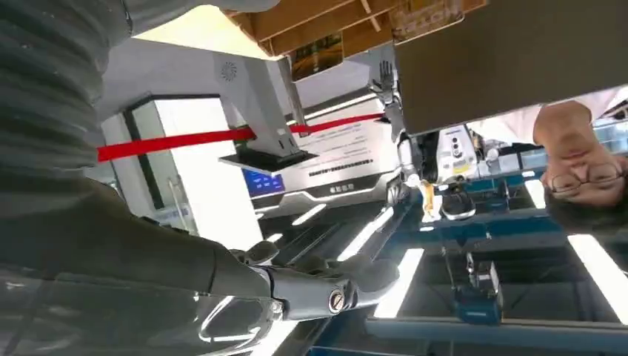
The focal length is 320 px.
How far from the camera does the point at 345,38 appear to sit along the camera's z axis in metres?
0.316

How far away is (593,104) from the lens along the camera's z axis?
2.866 feet
